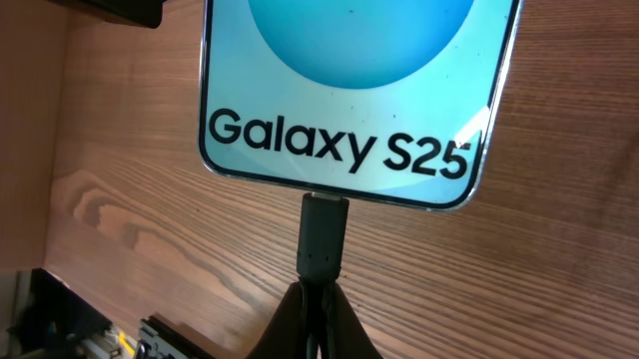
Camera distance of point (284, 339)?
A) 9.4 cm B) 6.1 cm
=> B) 6.1 cm
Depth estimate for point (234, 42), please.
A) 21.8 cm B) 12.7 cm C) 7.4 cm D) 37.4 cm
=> C) 7.4 cm
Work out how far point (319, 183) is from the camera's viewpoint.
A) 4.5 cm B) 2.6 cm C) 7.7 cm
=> C) 7.7 cm
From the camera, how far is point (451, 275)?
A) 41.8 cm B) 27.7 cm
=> B) 27.7 cm
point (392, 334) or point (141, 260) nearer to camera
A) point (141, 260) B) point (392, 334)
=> B) point (392, 334)
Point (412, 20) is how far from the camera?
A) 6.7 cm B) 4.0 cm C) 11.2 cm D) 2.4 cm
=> A) 6.7 cm
